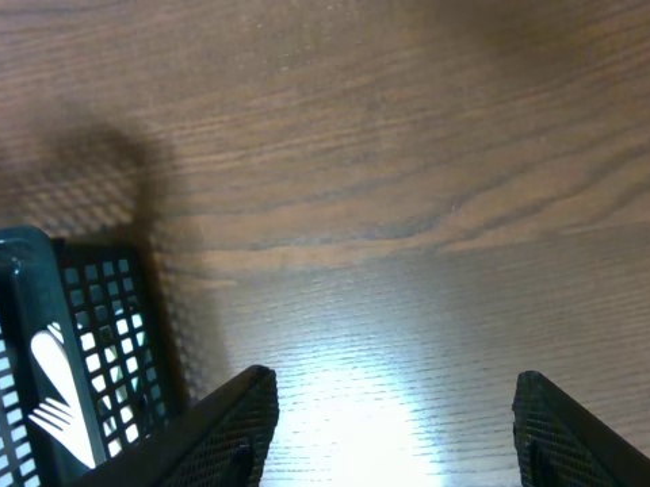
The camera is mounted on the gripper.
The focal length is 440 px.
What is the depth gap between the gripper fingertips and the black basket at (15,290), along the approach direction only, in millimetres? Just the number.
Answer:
193
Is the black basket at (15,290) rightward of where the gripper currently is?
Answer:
No
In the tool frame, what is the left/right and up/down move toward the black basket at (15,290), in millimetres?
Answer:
left by 269; down by 89
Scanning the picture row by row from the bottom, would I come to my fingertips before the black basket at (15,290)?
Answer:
Yes
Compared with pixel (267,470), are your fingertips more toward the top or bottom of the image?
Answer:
Top
